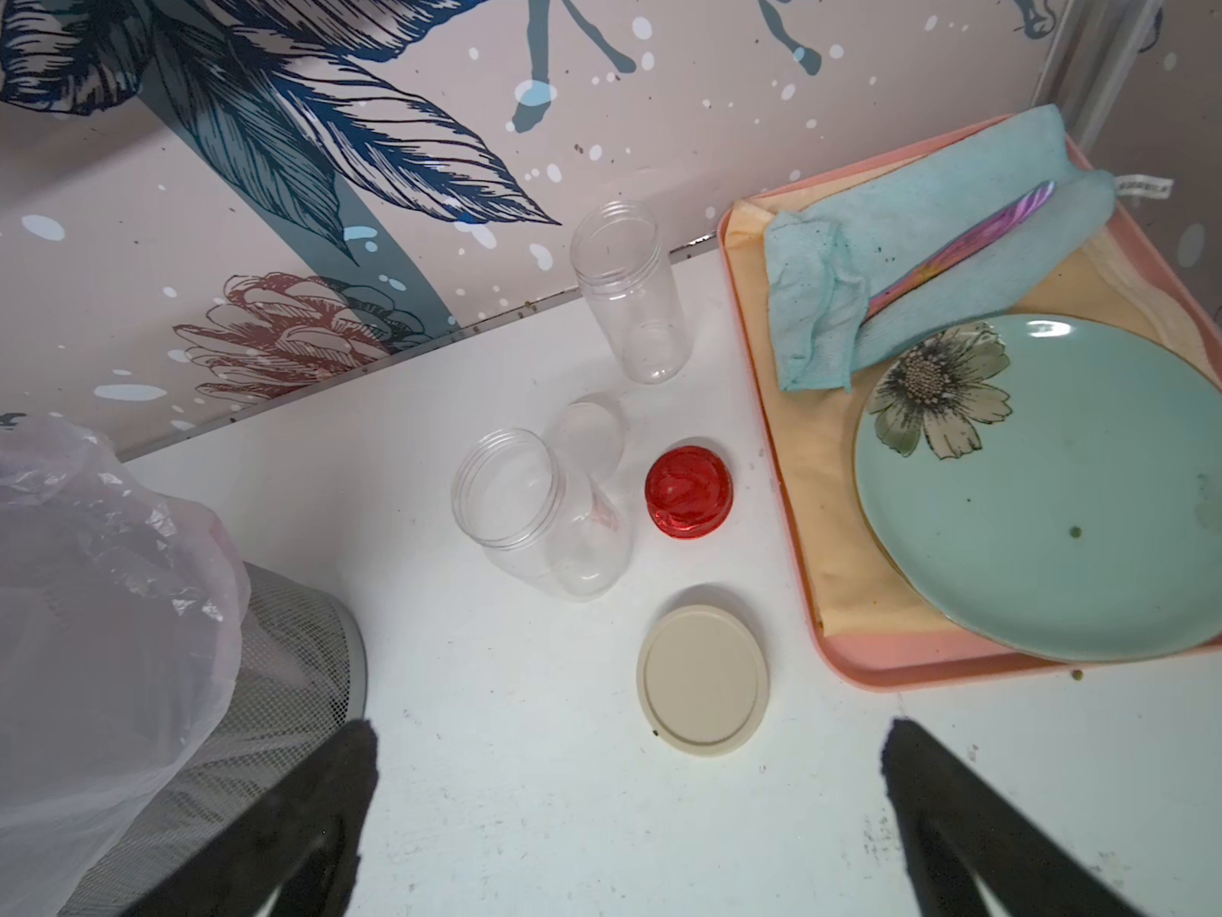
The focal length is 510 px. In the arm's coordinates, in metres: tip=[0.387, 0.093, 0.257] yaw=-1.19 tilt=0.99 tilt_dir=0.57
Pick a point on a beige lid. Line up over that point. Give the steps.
Beige lid: at (703, 678)
Where the gripper would land: (740, 752)
Error right in the picture ~ -0.017 m
Error up in the picture ~ 0.037 m
Picture right, in the arm's axes = (cos(yaw), sin(yaw)) = (cos(-1.19), sin(-1.19)) = (0.372, -0.928)
Picture up, in the arm's axes = (-sin(yaw), cos(yaw)) = (0.928, 0.372)
Move = error right * picture right + error up * picture up = -0.017 * (0.372, -0.928) + 0.037 * (0.928, 0.372) = (0.028, 0.030) m
Target = tip + move = (0.387, 0.093) + (0.028, 0.030) = (0.415, 0.123) m
Length of the move = sqrt(0.028**2 + 0.030**2) = 0.041 m
Lined up before moving (within 0.02 m)? 0.041 >= 0.02, so no
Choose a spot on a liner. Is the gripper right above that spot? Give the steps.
Liner: at (48, 556)
Where the gripper would land: (740, 752)
Error right in the picture ~ -0.250 m
Error up in the picture ~ 0.061 m
Picture right, in the arm's axes = (cos(yaw), sin(yaw)) = (cos(-1.19), sin(-1.19)) = (0.372, -0.928)
Picture up, in the arm's axes = (-sin(yaw), cos(yaw)) = (0.928, 0.372)
Move = error right * picture right + error up * picture up = -0.250 * (0.372, -0.928) + 0.061 * (0.928, 0.372) = (-0.036, 0.255) m
Target = tip + move = (0.387, 0.093) + (-0.036, 0.255) = (0.351, 0.348) m
Length of the move = sqrt((-0.036)**2 + 0.255**2) = 0.258 m
Lined up (within 0.02 m)? 0.258 >= 0.02, so no
